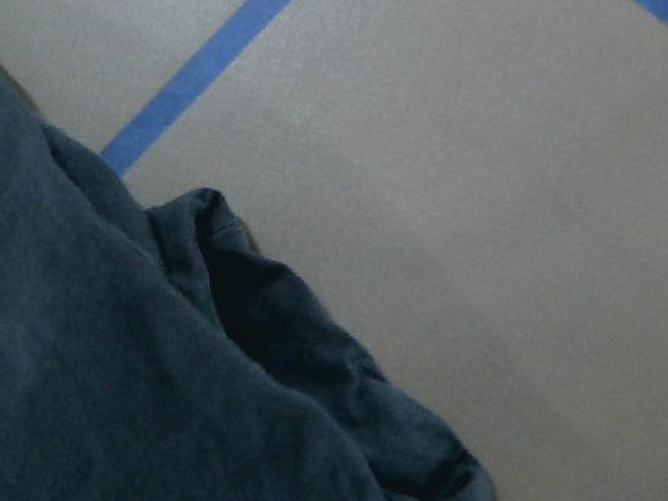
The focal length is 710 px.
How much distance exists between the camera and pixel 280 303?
7.20 inches

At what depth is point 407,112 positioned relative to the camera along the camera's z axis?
188mm

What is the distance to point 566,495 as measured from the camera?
0.17 meters

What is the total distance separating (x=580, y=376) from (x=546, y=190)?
0.05 meters

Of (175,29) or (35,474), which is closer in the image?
(35,474)

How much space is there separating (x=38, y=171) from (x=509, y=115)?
0.12 metres

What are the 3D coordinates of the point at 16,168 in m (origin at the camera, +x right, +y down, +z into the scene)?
(-0.078, -0.020, 0.174)

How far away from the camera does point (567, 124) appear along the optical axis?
180 millimetres

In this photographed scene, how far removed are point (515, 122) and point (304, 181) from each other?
58 mm

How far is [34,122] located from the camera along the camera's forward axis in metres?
0.18

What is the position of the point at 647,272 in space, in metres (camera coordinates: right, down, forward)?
(0.076, 0.005, 0.172)

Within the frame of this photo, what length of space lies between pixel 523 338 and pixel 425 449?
0.118 feet

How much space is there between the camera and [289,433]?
0.17 m

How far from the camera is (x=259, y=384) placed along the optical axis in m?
0.17

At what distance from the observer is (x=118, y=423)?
164mm

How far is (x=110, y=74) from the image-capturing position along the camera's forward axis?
207 mm

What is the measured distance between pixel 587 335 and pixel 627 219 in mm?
30

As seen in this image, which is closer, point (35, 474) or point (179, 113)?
point (35, 474)

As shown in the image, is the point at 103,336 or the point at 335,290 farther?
the point at 335,290

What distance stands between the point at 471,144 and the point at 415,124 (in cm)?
1.6

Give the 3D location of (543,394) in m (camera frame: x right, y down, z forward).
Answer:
(0.051, 0.035, 0.173)
